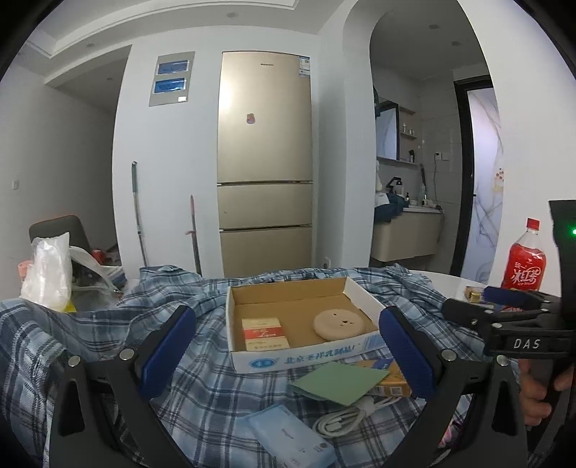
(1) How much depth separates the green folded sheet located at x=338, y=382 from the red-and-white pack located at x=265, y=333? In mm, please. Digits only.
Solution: 76
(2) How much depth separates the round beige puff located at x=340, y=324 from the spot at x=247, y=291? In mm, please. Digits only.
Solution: 78
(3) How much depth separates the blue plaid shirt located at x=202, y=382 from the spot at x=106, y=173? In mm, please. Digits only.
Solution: 2345
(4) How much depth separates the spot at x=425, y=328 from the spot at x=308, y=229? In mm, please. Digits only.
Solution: 967
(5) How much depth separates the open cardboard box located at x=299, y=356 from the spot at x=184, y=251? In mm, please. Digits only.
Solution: 1357
